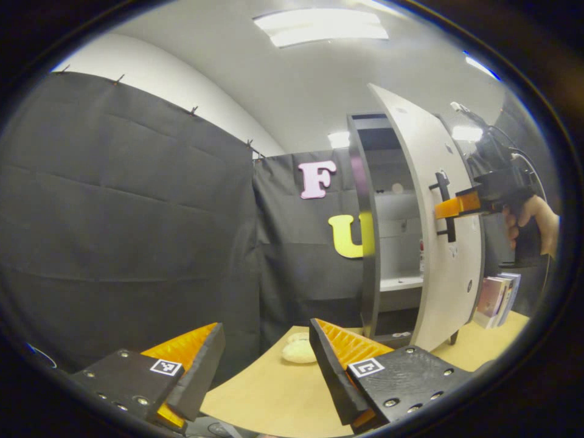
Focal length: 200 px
- Which lies at the greater depth: point x=215, y=214 or point x=295, y=251?
- point x=295, y=251
- Which of these two is further from the camera: point x=214, y=202, point x=289, y=232?
- point x=289, y=232
- When you look at this picture and think about how far things are from the camera, which would you say is nearer, point x=192, y=125 or point x=224, y=159?
- point x=192, y=125
